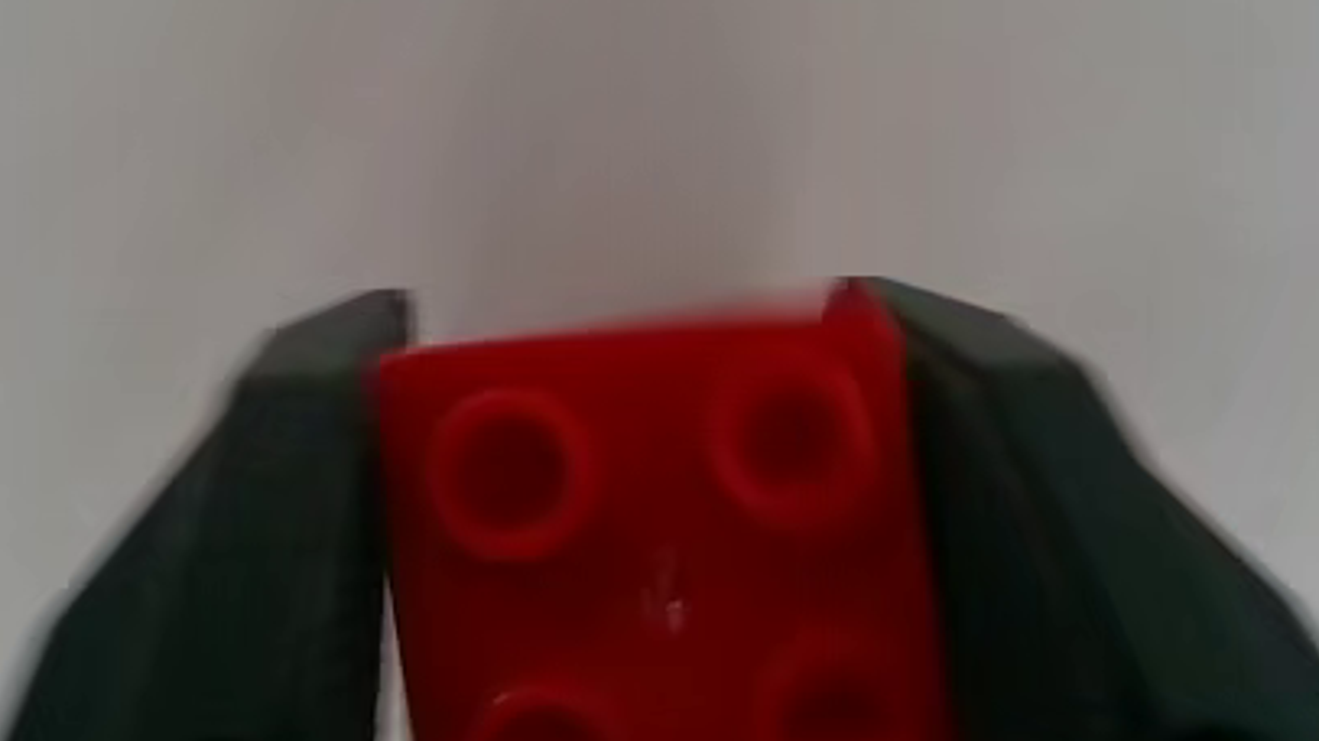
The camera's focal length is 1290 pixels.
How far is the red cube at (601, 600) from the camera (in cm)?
7.8
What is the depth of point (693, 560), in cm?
7.6
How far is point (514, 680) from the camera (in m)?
0.075
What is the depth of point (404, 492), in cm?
7.7
